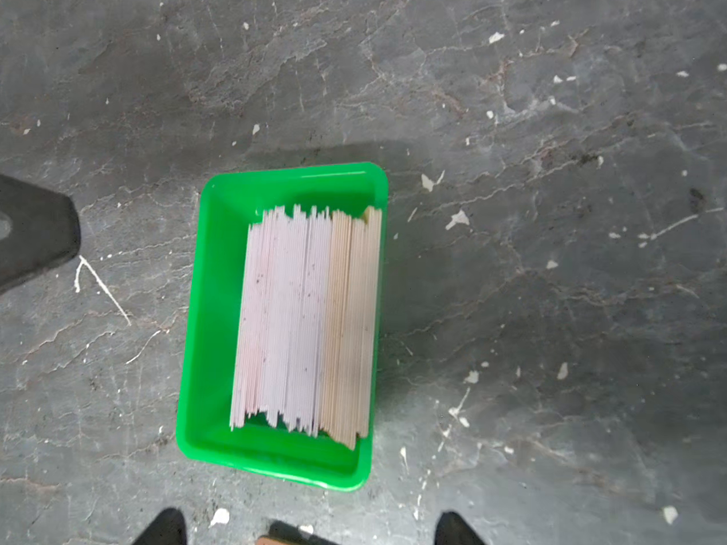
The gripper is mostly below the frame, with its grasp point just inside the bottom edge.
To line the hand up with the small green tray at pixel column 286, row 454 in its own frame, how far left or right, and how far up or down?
9 millimeters left, 46 millimeters down
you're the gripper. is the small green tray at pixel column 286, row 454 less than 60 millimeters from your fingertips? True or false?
false
